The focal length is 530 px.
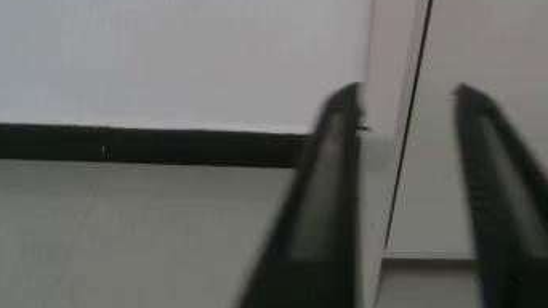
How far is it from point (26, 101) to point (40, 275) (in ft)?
0.862

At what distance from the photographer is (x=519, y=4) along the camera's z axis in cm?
38.0

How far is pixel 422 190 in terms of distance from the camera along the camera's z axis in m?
0.525

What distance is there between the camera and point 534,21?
38.8 centimetres

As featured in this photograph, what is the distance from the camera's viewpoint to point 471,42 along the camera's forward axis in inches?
15.97

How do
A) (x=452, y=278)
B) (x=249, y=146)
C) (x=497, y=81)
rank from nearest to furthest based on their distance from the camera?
(x=497, y=81) < (x=452, y=278) < (x=249, y=146)

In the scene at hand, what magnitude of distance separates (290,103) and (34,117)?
39.9 centimetres

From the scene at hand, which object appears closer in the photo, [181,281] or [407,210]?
[407,210]

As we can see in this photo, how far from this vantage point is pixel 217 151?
0.887 metres

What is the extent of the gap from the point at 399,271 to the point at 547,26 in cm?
42.3

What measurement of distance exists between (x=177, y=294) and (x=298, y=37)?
39.3 cm

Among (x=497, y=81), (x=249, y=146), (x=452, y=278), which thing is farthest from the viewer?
(x=249, y=146)

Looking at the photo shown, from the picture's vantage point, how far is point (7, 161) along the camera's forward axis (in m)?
0.936

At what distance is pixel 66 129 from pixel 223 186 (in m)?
0.258

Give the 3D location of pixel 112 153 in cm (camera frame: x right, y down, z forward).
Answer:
(-25.3, -0.3, 90.4)

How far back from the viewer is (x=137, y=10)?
75.2 cm

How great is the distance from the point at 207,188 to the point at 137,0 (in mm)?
307

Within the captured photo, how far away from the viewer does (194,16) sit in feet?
2.458

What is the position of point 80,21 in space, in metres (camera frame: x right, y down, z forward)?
(-0.263, -0.185, 0.773)

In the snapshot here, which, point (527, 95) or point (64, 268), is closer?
point (527, 95)

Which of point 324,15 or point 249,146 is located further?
point 249,146

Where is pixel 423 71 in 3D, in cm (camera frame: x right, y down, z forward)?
(12.5, -6.9, 42.6)

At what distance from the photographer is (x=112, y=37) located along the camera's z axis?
784 millimetres
